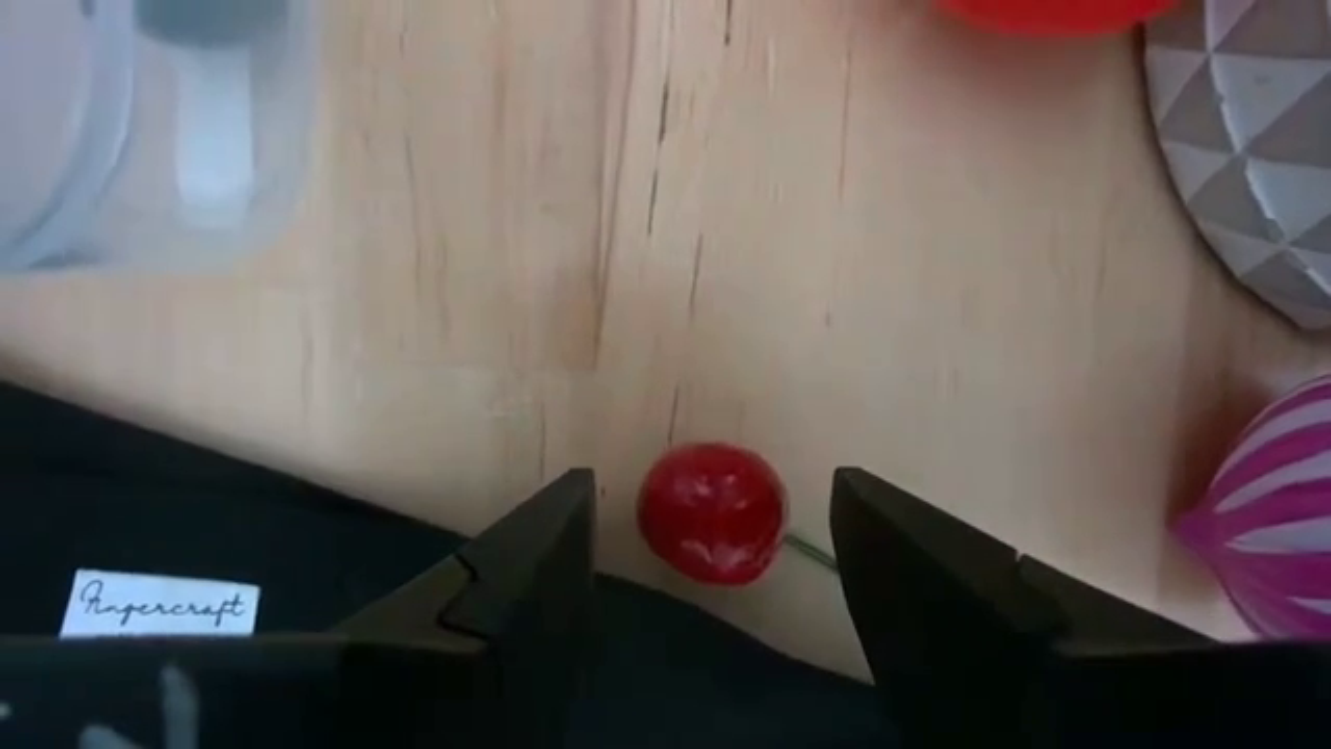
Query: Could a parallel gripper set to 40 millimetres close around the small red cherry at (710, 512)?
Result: yes
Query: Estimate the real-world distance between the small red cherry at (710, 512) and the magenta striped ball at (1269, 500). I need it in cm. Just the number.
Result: 8.7
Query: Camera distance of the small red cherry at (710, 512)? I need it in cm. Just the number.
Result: 10.7
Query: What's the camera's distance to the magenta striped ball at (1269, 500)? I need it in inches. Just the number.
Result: 4.1
